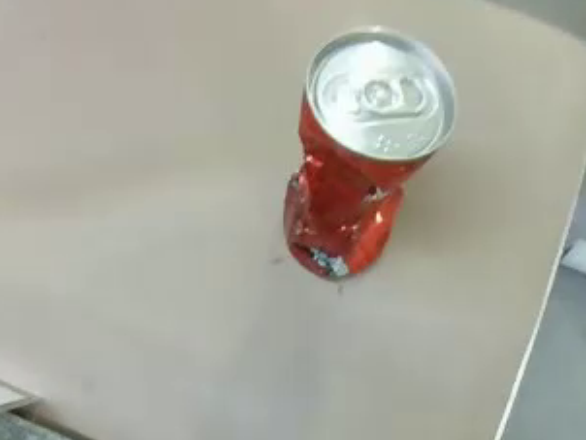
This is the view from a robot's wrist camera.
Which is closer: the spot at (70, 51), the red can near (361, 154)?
the red can near (361, 154)
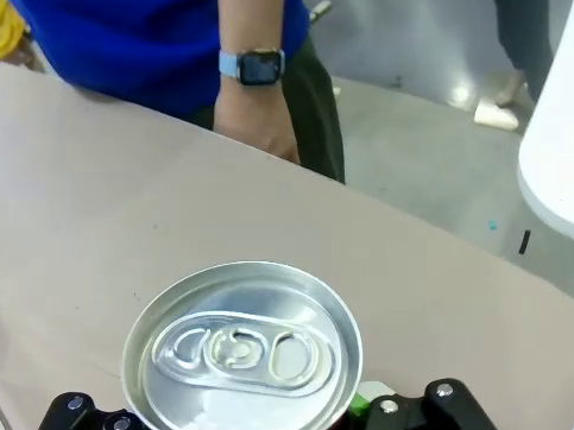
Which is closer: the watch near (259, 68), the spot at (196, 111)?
the watch near (259, 68)
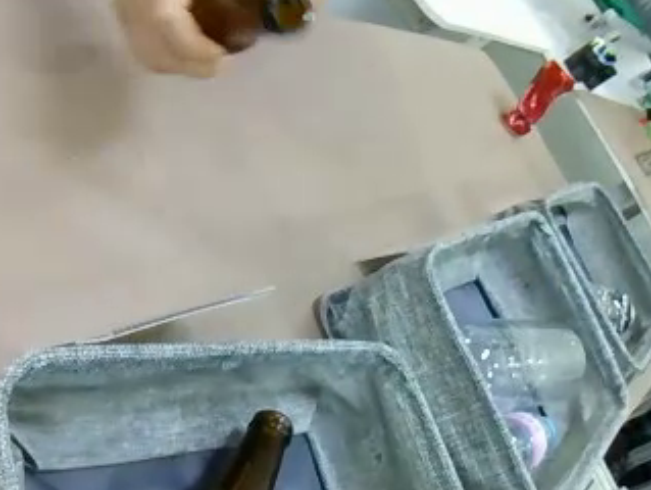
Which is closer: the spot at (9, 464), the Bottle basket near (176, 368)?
the spot at (9, 464)
